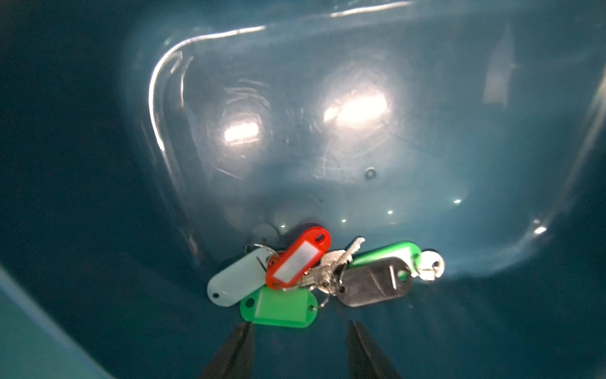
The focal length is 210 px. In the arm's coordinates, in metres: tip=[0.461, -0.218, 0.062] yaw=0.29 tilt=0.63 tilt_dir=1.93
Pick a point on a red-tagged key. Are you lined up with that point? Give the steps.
Red-tagged key: pixel (310, 246)
Where the gripper would land if it went straight down: (303, 292)
Gap right in the picture ≈ 0.004 m
Gap up in the picture ≈ 0.028 m
Picture right, in the arm's axes = (cos(yaw), sin(yaw)) = (cos(0.29), sin(0.29)) = (0.958, 0.286)
Picture up, in the arm's axes = (-sin(yaw), cos(yaw)) = (-0.286, 0.958)
Move = gap right × picture right + gap up × picture up = 0.004 × (0.958, 0.286) + 0.028 × (-0.286, 0.958) = (-0.004, 0.028) m
Target = tip + move = (0.461, -0.218) + (-0.004, 0.028) = (0.457, -0.190) m
Length of the move = √((-0.004)² + 0.028²) = 0.028 m
Lined up (within 0.02 m)? 0.028 ≥ 0.02, so no
